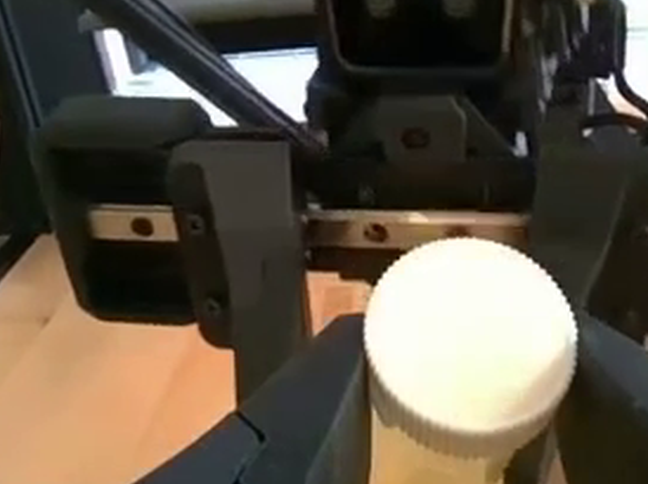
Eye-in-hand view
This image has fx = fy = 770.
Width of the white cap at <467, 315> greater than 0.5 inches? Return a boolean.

true

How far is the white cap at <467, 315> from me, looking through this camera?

3.7 inches

